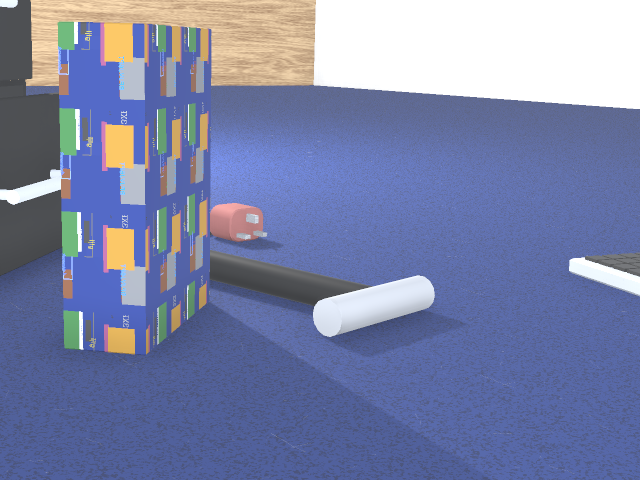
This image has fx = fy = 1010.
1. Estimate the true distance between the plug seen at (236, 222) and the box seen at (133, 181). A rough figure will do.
397 mm
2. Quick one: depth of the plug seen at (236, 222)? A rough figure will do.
1024 mm
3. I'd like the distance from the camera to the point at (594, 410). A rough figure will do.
572 mm
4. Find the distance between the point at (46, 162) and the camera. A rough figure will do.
899 mm
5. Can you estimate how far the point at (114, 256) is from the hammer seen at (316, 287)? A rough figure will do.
181 mm
